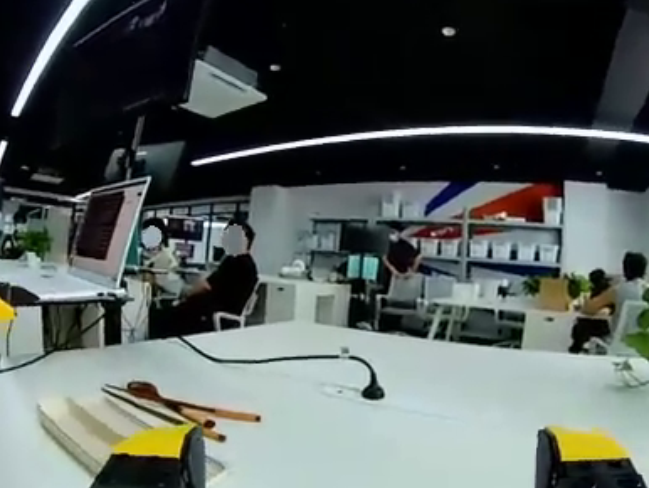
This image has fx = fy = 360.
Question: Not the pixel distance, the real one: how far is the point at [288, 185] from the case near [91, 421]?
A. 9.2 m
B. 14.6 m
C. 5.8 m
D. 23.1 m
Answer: C. 5.8 m

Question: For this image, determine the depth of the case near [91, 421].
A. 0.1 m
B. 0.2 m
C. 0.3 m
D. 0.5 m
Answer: C. 0.3 m

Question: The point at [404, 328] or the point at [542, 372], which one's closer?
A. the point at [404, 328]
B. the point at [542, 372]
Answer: B. the point at [542, 372]

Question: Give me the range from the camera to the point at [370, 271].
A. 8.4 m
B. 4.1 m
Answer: B. 4.1 m

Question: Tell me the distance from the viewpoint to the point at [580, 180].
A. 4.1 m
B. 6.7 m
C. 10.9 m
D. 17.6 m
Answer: A. 4.1 m

